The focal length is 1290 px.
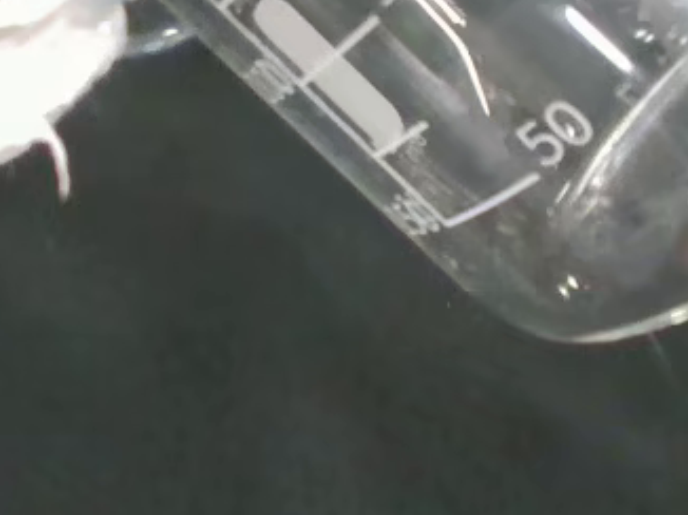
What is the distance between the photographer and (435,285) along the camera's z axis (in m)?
0.273

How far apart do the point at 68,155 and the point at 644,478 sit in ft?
0.452

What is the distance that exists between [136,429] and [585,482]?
92 mm

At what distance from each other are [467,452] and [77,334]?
0.084 m

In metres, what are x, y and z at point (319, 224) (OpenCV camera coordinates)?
(-0.005, -0.007, 0.274)

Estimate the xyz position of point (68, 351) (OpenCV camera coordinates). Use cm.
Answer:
(-5.7, 2.0, 26.4)

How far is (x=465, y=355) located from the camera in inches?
10.61

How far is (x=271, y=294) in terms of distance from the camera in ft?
0.886

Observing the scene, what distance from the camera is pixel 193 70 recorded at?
280 millimetres

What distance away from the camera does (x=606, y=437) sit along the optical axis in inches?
10.52

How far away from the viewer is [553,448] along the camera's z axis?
266mm

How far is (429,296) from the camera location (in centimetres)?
27.2

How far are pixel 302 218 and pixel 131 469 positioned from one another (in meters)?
0.064

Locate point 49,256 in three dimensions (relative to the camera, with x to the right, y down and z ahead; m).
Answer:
(-0.062, 0.000, 0.269)

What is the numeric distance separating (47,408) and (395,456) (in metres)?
0.072

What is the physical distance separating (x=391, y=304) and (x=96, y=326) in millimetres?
62

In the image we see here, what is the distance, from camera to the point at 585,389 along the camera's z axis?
270 mm

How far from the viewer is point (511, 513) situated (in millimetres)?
262
